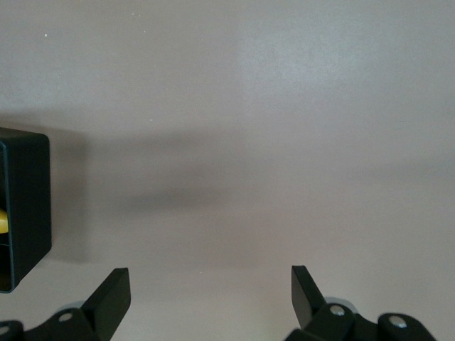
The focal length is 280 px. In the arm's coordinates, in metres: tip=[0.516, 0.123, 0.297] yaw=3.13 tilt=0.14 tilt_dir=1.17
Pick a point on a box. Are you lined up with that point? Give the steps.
Box: at (25, 207)
Going straight down, the gripper lands at: (230, 161)
Gap right in the image ~ -0.311 m
Gap up in the image ~ -0.053 m
Image right, in the arm's axes = (cos(yaw), sin(yaw)) = (cos(3.13), sin(3.13)) = (-1.000, 0.012)
Image up, in the arm's axes = (-sin(yaw), cos(yaw)) = (-0.012, -1.000)
Move = gap right * image right + gap up * image up = -0.311 * (-1.000, 0.012) + (-0.053) * (-0.012, -1.000) = (0.312, 0.049) m
Target = tip + move = (0.516, 0.123) + (0.312, 0.049) = (0.828, 0.172) m
Distance to move = sqrt(0.312**2 + 0.049**2) = 0.316 m
Lined up (within 0.02 m)? 0.316 >= 0.02, so no
